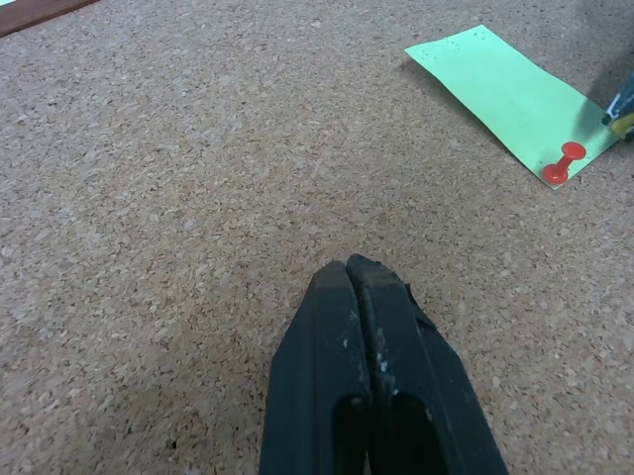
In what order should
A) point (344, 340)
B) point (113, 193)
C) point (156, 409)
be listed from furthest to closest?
point (113, 193) → point (156, 409) → point (344, 340)

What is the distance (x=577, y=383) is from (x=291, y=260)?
0.078 m

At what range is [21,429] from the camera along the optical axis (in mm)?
84

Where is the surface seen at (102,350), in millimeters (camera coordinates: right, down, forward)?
(-51, 27, 94)

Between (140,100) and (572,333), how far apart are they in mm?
156

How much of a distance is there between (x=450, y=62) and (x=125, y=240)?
0.141 meters

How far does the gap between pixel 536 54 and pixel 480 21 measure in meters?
0.032

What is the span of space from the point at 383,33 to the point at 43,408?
0.590ft

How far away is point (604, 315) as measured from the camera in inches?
4.15

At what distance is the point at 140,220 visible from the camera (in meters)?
0.114

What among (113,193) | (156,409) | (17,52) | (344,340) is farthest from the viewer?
(17,52)

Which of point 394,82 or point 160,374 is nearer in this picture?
point 160,374

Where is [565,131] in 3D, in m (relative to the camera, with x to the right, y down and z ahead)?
(0.092, -0.040, 0.143)

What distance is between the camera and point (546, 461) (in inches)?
3.39

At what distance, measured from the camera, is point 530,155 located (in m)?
0.135

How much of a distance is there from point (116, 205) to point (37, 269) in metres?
0.027

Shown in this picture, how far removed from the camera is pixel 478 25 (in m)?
0.180

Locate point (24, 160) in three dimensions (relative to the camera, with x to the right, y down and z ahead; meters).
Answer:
(-0.092, -0.025, 0.123)

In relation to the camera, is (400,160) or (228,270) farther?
(400,160)

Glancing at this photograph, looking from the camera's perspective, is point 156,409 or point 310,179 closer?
point 156,409

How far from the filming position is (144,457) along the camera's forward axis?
8.3 centimetres

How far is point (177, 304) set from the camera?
101mm

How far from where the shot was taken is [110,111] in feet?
0.449
